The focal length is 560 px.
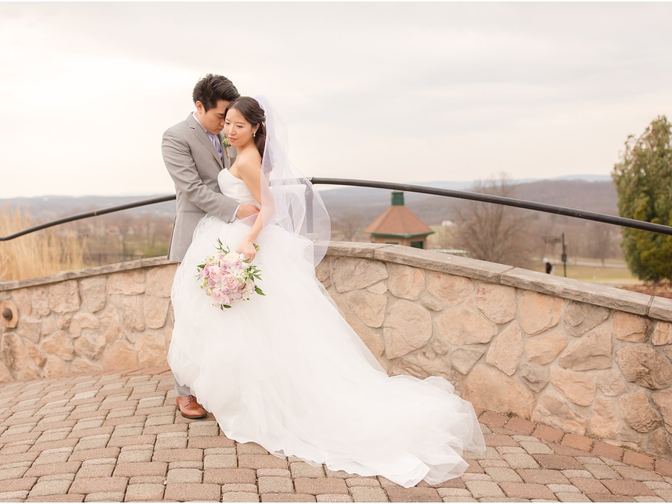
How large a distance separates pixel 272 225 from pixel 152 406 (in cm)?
143

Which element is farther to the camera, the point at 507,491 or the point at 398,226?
the point at 398,226

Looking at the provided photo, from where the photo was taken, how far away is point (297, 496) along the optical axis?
244 cm

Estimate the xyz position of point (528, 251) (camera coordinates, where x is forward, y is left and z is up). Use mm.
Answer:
(26850, -9197, 13)

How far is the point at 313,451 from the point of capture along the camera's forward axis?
2770mm

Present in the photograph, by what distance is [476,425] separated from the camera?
306 cm

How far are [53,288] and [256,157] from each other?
2.87 metres

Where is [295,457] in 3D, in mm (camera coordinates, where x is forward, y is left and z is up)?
(2779, 200, -1019)

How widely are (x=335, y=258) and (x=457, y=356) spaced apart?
101 cm

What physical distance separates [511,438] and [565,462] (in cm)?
32

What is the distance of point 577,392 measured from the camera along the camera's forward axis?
10.4ft

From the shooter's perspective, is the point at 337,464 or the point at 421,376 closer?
the point at 337,464

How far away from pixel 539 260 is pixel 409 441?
25.9m

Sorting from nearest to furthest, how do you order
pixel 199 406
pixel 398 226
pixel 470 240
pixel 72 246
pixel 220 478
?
1. pixel 220 478
2. pixel 199 406
3. pixel 72 246
4. pixel 398 226
5. pixel 470 240

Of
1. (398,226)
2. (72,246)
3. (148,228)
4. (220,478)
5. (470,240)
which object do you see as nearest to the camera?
(220,478)

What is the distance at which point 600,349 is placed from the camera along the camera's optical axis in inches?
122

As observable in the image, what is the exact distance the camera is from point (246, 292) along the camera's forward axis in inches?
115

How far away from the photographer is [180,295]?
312cm

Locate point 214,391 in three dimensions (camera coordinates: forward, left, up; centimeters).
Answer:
(296, 64, -74)

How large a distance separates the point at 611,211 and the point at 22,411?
67.4 feet

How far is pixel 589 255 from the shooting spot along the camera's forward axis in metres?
25.1

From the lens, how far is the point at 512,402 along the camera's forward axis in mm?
3384

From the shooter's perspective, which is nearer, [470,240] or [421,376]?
[421,376]
